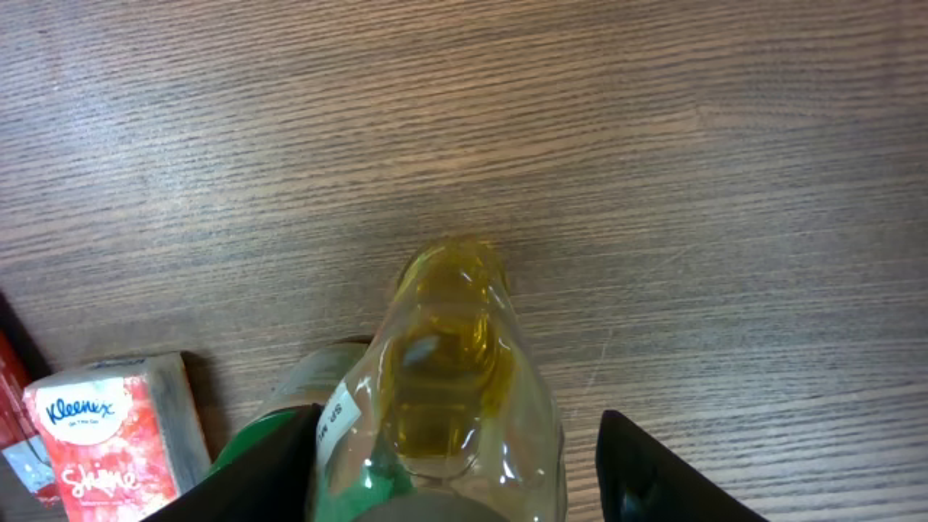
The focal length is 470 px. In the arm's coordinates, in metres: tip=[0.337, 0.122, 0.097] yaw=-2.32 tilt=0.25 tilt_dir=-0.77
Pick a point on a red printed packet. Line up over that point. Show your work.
Red printed packet: at (110, 408)
Spot straight below the gripper: (459, 297)
Error right in the image: about -0.139 m
Error up in the image: about -0.040 m
Image right, in the arm's axes = (cos(yaw), sin(yaw)) = (cos(-2.32), sin(-2.32)) = (-0.681, -0.732)
Image up, in the arm's axes = (-sin(yaw), cos(yaw)) = (0.732, -0.681)
Move = error right * image right + error up * image up = -0.139 * (-0.681, -0.732) + (-0.040) * (0.732, -0.681) = (0.065, 0.129) m
Target = tip + move = (0.337, 0.122) + (0.065, 0.129) = (0.402, 0.251) m
Distance to move = sqrt(0.065^2 + 0.129^2) = 0.144 m
Lined up to begin with (within 0.02 m)? 0.144 >= 0.02, so no
